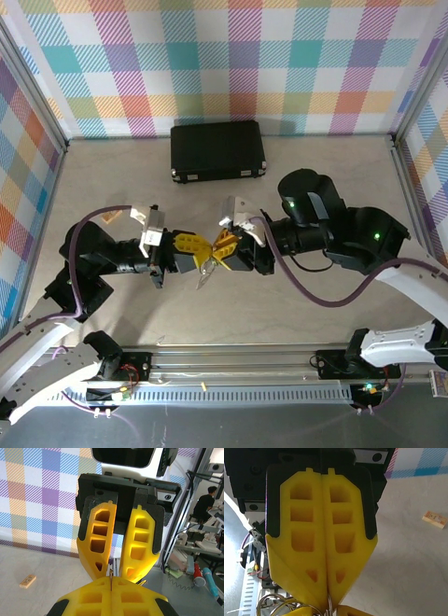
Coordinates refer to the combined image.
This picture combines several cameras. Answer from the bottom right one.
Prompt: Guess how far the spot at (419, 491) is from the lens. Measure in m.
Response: Roughly 0.693 m from the viewpoint.

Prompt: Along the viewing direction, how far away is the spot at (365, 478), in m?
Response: I'd estimate 0.106 m.

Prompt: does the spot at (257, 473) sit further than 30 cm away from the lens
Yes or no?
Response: No

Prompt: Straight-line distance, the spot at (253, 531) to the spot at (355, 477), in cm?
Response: About 36.4 cm apart.

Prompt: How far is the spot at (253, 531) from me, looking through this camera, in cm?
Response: 42.0 cm or so.

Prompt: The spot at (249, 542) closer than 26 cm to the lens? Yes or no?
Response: No

